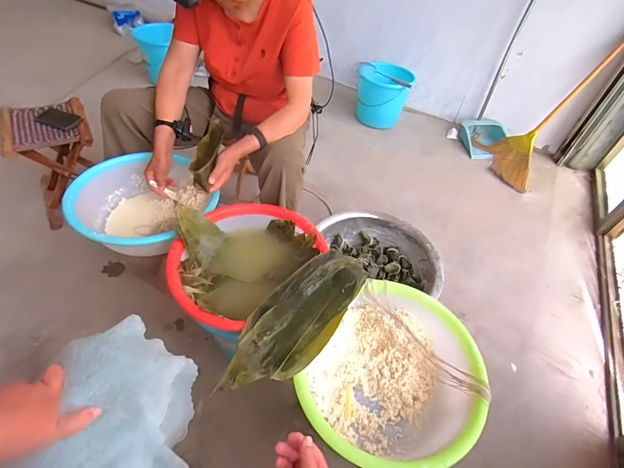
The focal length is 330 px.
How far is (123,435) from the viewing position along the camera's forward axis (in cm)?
46.7

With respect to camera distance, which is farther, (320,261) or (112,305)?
(112,305)

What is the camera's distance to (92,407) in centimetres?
46.3

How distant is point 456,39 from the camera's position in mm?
1693

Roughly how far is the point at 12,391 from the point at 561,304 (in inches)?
53.27

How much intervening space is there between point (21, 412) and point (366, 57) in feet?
6.95

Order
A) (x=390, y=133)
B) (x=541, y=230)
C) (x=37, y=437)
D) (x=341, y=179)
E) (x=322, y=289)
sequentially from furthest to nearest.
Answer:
(x=390, y=133)
(x=341, y=179)
(x=541, y=230)
(x=322, y=289)
(x=37, y=437)

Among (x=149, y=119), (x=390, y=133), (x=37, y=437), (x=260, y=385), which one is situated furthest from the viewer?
(x=390, y=133)

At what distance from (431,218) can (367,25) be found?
49.68 inches

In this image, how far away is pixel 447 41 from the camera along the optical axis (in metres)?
1.72

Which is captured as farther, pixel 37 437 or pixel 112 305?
pixel 112 305

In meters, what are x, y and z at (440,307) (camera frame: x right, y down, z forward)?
(0.268, 0.152, 0.687)

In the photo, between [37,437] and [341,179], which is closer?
[37,437]

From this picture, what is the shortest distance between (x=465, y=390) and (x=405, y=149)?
4.409ft

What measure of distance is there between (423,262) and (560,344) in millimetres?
460

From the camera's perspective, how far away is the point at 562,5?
132.4 centimetres

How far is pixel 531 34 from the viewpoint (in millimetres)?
1446

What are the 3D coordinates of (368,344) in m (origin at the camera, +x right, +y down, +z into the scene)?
(0.128, 0.247, 0.743)

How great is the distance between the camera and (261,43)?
0.91m

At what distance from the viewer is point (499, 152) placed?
5.331 ft

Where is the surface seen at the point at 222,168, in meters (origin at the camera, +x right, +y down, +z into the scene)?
(-0.225, -0.165, 0.856)

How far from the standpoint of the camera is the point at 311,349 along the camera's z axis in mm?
634

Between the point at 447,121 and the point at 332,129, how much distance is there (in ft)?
2.26
